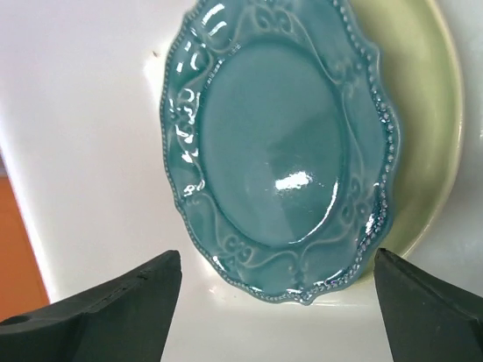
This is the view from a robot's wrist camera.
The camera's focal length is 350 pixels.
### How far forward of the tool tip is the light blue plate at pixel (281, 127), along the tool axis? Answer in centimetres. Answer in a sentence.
The approach-axis offset between the TCP and the light blue plate is 9.9 cm.

